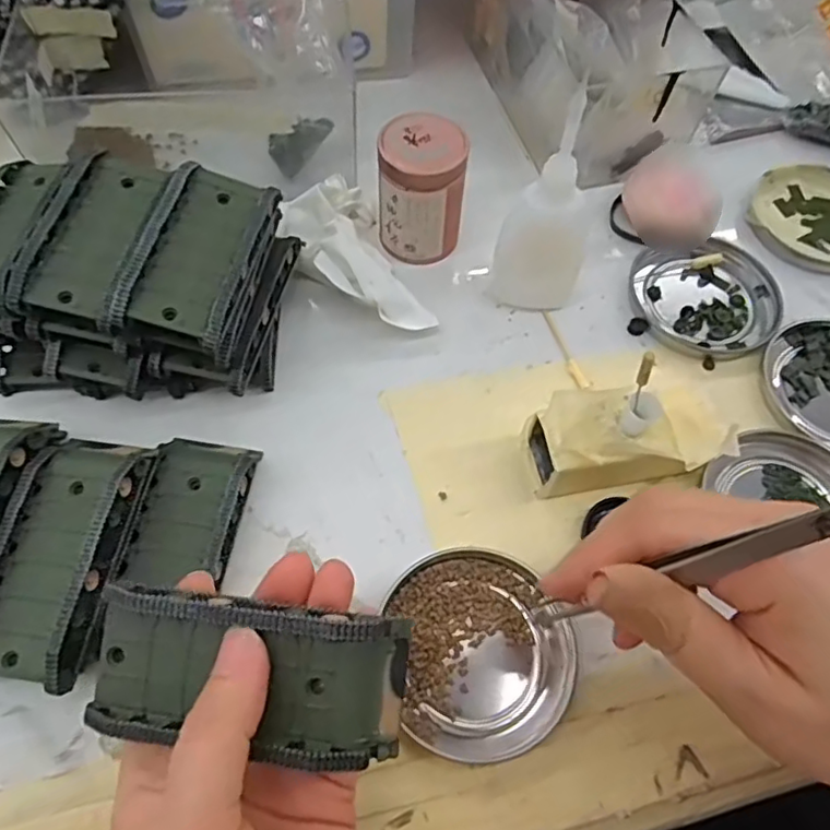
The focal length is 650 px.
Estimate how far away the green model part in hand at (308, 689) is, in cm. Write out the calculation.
Endpoints: (98, 662), (402, 701)
Actual size ~ 9.3 cm
Size in the image = sqrt((402 - 98)**2 + (701 - 662)**2) = 306 px
Depth = focal length * actual size / size in the image = 650 * 9.3 / 306 = 19.8 cm
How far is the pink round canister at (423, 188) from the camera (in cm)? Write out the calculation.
Endpoints: (423, 112), (423, 264)
Actual size ~ 8.0 cm
Size in the image = 264 - 112 = 152 px
Depth = focal length * actual size / size in the image = 650 * 8.0 / 152 = 34.2 cm
